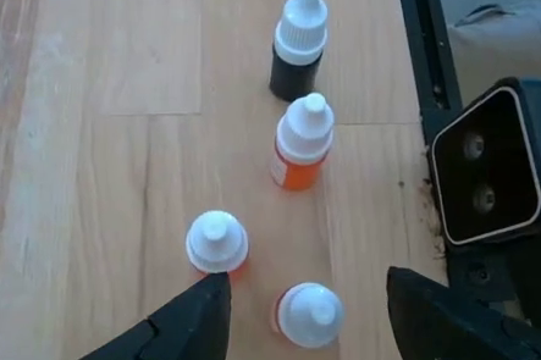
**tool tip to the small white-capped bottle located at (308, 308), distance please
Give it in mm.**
8

